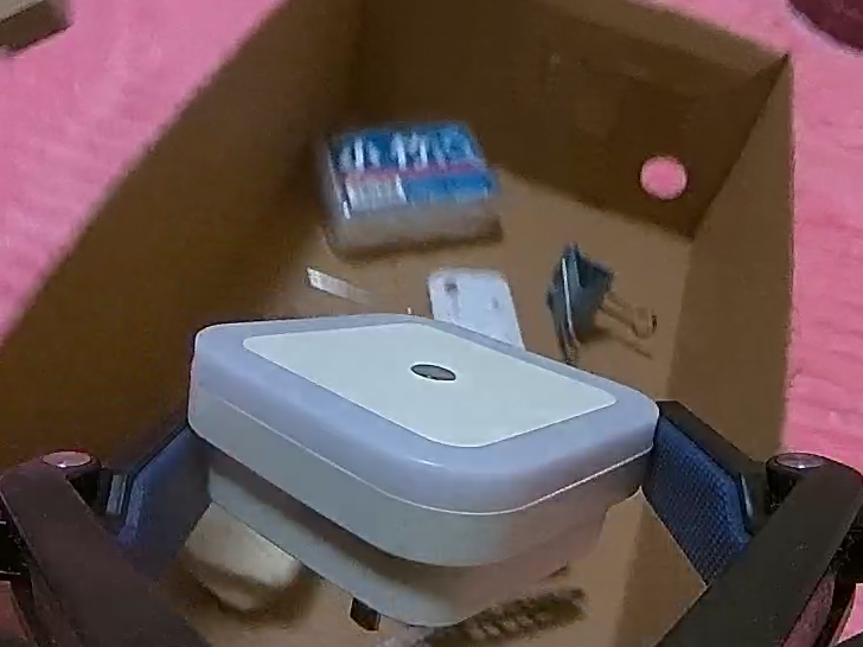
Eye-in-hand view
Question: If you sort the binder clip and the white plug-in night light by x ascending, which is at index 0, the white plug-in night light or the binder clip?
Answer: the white plug-in night light

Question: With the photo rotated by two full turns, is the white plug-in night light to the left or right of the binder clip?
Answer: left

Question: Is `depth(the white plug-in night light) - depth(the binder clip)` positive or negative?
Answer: negative

